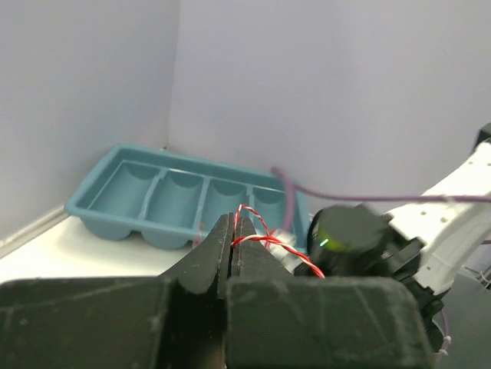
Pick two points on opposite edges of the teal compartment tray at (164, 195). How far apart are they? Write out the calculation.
Physical size: about 49.7 cm
Opposite edges: (80, 185), (282, 219)
Apparent size = sqrt((282 - 80)^2 + (219 - 185)^2) = 205 px
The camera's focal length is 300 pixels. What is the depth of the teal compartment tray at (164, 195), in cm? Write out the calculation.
Depth = focal length * physical size / apparent size = 300 * 49.7 / 205 = 72.7 cm
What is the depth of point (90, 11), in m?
0.57
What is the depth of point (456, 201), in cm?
35.0
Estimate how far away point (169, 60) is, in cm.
86.4
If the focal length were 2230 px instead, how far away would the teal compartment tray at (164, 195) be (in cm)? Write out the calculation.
Depth = focal length * physical size / apparent size = 2230 * 49.7 / 205 = 540.6 cm
